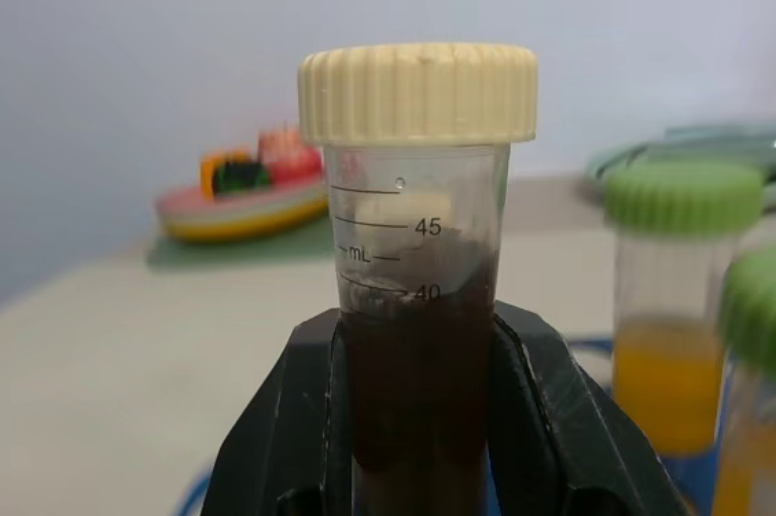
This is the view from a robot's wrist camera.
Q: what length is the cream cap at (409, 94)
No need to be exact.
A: ~0.03 m
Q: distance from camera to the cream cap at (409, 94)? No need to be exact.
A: ~0.07 m
